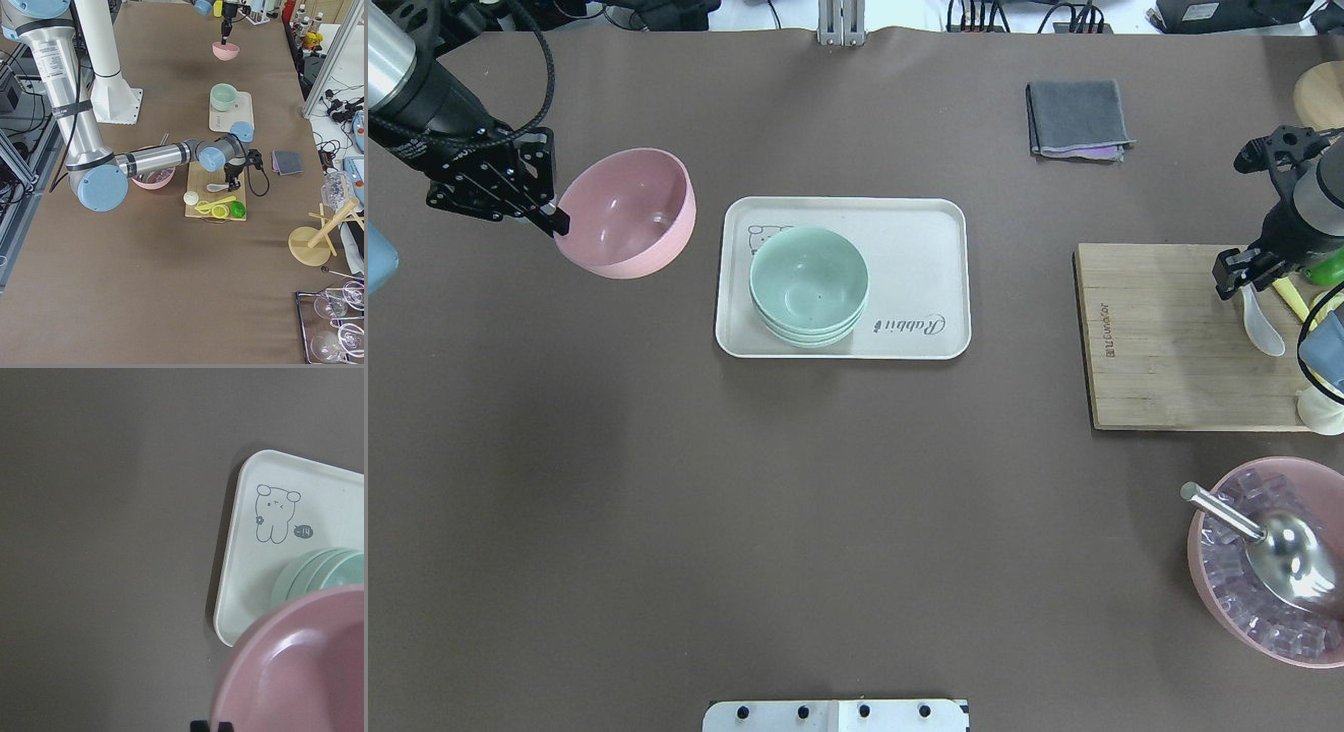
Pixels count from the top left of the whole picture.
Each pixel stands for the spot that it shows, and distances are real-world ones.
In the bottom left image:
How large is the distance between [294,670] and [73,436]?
0.262m

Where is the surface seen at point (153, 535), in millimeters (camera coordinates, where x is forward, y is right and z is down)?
(356, -29, -14)

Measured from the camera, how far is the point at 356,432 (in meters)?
0.425

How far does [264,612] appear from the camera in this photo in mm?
417

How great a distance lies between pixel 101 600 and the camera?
0.347 meters

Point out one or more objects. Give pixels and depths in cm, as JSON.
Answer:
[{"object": "pink bowl", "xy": [338, 670], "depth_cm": 21.3}]

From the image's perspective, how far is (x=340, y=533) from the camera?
17.29 inches

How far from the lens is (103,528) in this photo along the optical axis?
338 millimetres

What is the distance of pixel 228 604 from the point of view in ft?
1.302

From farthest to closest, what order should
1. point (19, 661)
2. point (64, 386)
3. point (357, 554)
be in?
1. point (357, 554)
2. point (19, 661)
3. point (64, 386)

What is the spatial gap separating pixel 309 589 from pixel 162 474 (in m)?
0.181

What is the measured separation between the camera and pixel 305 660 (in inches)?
8.36

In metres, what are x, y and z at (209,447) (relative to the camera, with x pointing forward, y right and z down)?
(0.363, 0.028, -0.105)

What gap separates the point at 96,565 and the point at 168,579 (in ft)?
0.247

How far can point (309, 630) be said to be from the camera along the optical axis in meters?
0.206

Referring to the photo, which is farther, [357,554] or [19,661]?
[357,554]

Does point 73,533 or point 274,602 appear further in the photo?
point 274,602

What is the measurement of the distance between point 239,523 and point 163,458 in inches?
4.26
